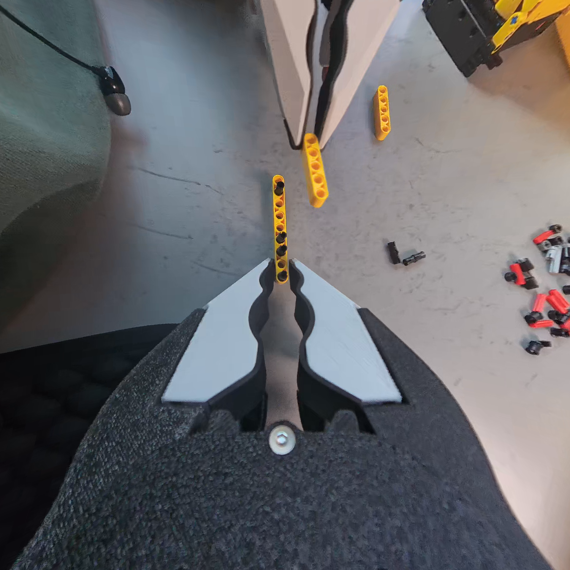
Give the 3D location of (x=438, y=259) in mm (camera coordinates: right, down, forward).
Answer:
(113, -19, 176)

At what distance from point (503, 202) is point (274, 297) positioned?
200 mm

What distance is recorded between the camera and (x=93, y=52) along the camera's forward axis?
0.475 feet

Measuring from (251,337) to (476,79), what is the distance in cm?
29.1

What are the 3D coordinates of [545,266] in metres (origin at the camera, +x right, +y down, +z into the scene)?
(0.206, -0.015, 0.189)

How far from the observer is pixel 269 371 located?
0.147 meters

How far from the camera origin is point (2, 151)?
84 mm

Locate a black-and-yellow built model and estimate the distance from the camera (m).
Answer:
(487, 33), 0.182 m

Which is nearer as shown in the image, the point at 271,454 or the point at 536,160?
the point at 271,454

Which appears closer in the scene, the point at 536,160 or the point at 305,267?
the point at 305,267

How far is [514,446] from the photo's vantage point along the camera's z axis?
16.3 cm

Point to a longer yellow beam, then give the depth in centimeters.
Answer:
[280,228], 15.7 centimeters

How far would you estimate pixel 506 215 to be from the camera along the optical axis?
0.191 m

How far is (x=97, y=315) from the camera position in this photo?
0.448 ft

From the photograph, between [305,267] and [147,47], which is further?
[147,47]

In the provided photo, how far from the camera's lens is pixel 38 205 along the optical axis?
0.121 m

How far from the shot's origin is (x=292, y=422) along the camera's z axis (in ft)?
0.470

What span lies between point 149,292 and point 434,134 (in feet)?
0.791

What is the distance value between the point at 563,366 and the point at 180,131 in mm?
322
